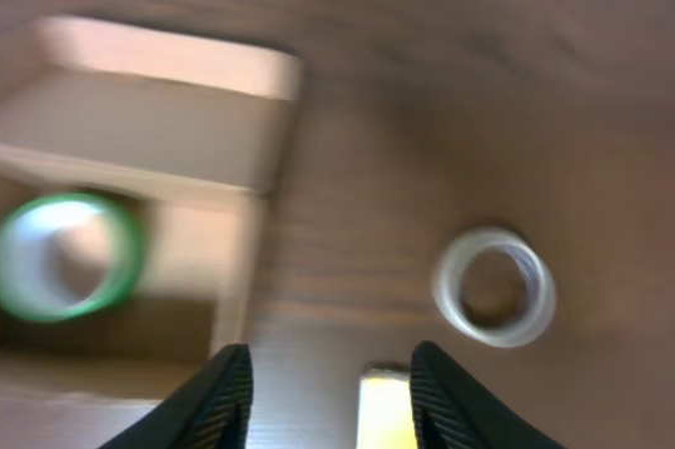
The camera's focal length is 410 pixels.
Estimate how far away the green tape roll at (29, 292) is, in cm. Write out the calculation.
Real span ≈ 9.5 cm
Edges: (64, 194), (64, 319)
Span in the image = 319 − 194 = 125 px
Depth = focal length × real span ÷ span in the image = 410 × 9.5 ÷ 125 = 31.2 cm
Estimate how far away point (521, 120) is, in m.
0.38
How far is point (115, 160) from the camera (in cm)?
26.1
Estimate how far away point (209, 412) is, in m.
0.07
